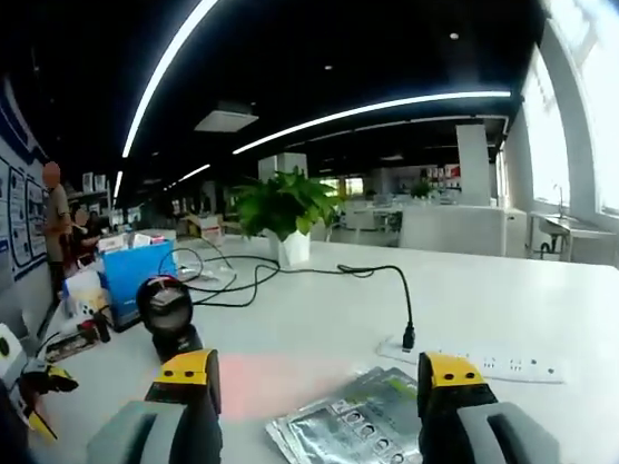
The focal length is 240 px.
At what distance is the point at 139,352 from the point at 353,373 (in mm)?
369

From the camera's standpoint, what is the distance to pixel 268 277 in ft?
2.200

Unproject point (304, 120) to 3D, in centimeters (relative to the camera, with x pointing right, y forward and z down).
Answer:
(-12.7, 419.6, -214.7)

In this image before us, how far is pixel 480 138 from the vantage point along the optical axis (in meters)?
3.721

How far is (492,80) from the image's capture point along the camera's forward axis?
2.005 metres

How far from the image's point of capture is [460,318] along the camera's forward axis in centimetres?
33.4

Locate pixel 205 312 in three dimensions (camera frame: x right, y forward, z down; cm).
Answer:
(-23.5, 46.8, 17.5)

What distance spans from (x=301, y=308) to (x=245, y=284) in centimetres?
23.3

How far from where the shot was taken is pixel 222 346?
0.341 meters

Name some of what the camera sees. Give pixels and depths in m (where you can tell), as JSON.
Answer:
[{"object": "white power strip", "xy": [492, 363], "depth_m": 0.205}, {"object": "white table", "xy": [580, 346]}, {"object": "white tabletop", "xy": [292, 334], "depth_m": 0.371}, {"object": "flat silver foil pouch", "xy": [356, 444]}]

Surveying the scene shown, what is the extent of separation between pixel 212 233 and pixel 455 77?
3.439 m

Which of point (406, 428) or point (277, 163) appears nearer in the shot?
point (406, 428)

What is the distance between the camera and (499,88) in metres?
2.099

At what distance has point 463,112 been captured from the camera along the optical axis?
3.440 m

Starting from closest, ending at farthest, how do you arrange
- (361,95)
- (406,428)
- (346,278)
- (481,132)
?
1. (406,428)
2. (346,278)
3. (361,95)
4. (481,132)

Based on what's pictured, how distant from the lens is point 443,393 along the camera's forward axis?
6.0 cm

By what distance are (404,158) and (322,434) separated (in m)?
5.824

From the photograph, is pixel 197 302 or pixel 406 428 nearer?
pixel 406 428
